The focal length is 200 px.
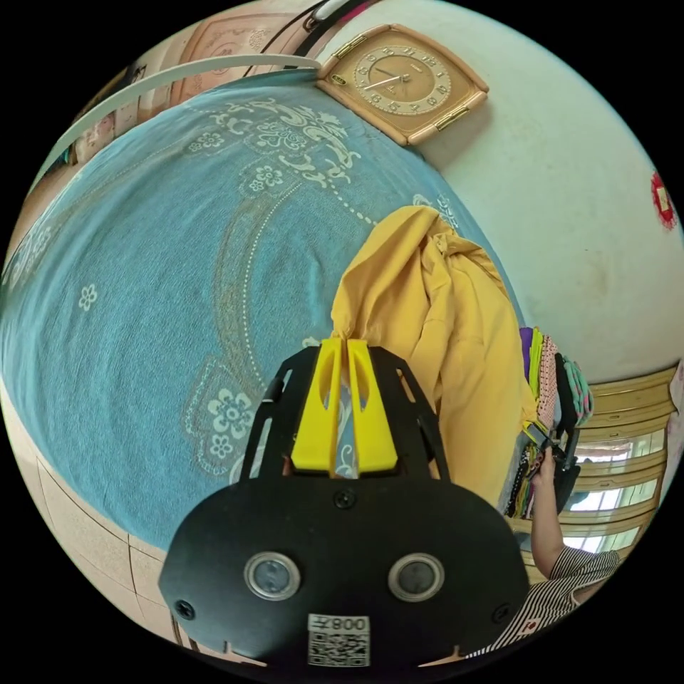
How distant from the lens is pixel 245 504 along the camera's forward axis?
0.04 m

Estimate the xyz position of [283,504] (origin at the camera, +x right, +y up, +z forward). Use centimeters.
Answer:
(-1.7, -4.4, 4.5)

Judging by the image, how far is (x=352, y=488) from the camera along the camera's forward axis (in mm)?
50

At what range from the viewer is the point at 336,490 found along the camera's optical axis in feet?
0.16

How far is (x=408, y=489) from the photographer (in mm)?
48

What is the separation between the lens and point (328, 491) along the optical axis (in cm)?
4.9

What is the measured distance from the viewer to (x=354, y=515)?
4.3cm

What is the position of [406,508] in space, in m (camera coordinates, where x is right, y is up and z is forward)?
(0.017, -0.045, 0.044)

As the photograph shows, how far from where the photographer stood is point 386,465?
6.1 cm

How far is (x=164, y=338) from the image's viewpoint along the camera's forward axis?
0.444 ft

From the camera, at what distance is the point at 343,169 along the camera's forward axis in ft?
0.95

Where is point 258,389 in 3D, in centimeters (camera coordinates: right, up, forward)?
(-7.9, -3.8, 17.4)
